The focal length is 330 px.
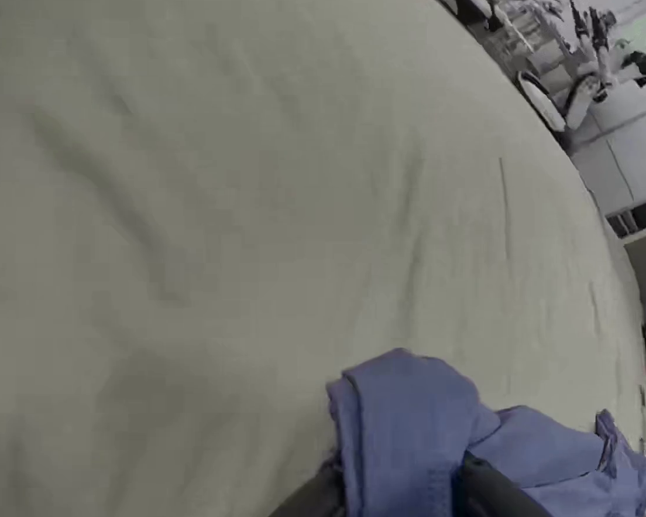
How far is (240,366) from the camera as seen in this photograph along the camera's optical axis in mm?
158

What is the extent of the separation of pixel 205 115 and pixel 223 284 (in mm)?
115

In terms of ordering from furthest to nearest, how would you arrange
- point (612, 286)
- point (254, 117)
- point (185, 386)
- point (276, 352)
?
point (612, 286) > point (254, 117) > point (276, 352) > point (185, 386)

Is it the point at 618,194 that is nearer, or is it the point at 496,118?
the point at 496,118

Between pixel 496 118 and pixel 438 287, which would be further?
pixel 496 118

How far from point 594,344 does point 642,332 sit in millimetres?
756

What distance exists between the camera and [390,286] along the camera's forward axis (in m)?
0.227

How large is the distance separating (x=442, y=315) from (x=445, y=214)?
0.354ft

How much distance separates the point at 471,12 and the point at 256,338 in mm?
3838

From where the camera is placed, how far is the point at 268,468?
0.463 feet

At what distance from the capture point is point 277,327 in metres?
0.176

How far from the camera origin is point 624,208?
2.060m

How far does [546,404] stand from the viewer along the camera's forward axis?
27.6cm

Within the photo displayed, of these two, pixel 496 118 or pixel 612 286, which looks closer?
pixel 496 118

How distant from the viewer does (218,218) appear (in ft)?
0.603

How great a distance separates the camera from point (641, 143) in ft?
6.630

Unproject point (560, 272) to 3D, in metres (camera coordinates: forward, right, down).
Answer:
(0.432, 0.371, 0.014)

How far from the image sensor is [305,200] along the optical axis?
22.0 cm

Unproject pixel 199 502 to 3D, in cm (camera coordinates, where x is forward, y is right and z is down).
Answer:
(11.9, -6.4, 10.5)

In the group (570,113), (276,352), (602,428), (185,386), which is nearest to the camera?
(185,386)

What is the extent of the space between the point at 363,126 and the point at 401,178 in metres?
0.059

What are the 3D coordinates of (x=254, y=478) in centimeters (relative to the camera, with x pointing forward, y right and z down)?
(13.6, -3.9, 10.1)

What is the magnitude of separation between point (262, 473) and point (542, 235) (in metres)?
0.497
